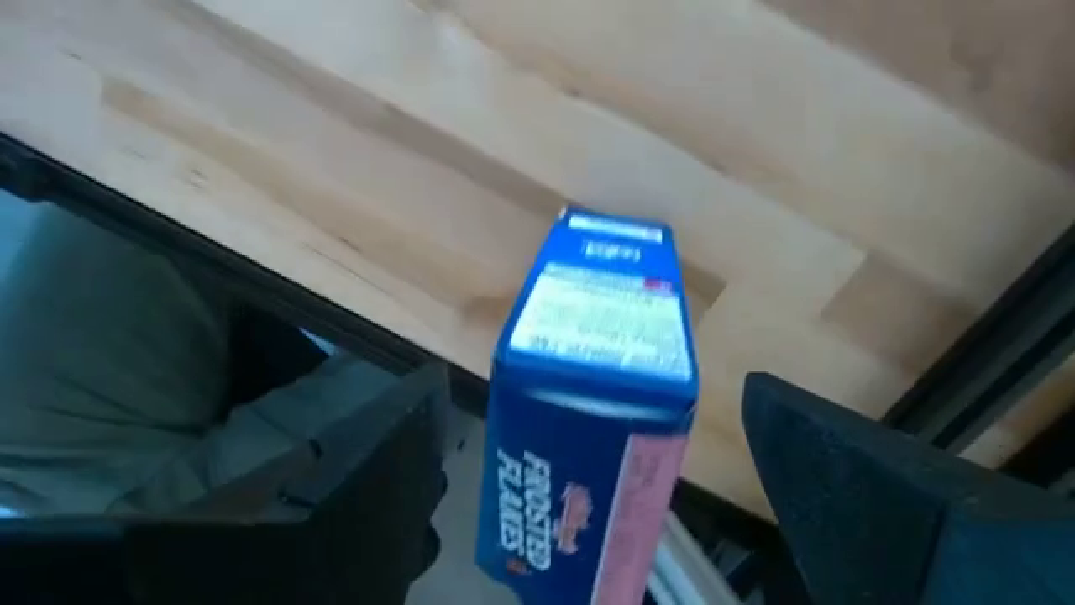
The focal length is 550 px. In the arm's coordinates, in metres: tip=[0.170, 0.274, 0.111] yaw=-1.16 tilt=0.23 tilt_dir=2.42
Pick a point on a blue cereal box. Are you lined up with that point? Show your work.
Blue cereal box: pixel (598, 370)
Spot straight below the gripper: (598, 395)
Error right in the image ≈ -0.001 m
Error up in the image ≈ 0.006 m
Image right, in the arm's axes = (cos(yaw), sin(yaw)) = (cos(-1.16), sin(-1.16)) = (0.399, -0.917)
Image up, in the arm's axes = (-sin(yaw), cos(yaw)) = (0.917, 0.399)
Move = error right · image right + error up · image up = -0.001 · (0.399, -0.917) + 0.006 · (0.917, 0.399) = (0.005, 0.003) m
Goal = tip + move = (0.170, 0.274) + (0.005, 0.003) = (0.175, 0.277) m
Distance to move = √(0.005² + 0.003²) = 0.006 m
Lined up (within 0.02 m)? 0.006 < 0.02, so yes
